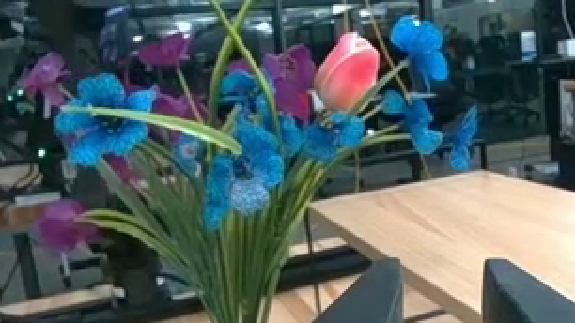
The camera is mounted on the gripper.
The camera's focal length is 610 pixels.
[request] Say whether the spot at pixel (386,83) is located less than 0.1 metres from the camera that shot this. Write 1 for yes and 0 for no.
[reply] 0
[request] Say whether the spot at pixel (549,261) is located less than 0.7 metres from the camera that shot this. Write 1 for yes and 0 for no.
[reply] 1
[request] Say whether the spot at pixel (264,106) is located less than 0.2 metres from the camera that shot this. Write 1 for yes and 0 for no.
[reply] 0
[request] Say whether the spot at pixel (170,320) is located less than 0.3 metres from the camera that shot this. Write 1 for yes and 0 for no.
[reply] 0
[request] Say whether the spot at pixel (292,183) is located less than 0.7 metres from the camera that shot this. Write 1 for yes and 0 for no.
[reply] 1
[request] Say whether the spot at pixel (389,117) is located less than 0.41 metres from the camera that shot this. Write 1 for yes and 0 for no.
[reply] 1
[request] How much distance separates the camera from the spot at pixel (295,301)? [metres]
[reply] Estimated at 0.725 metres.
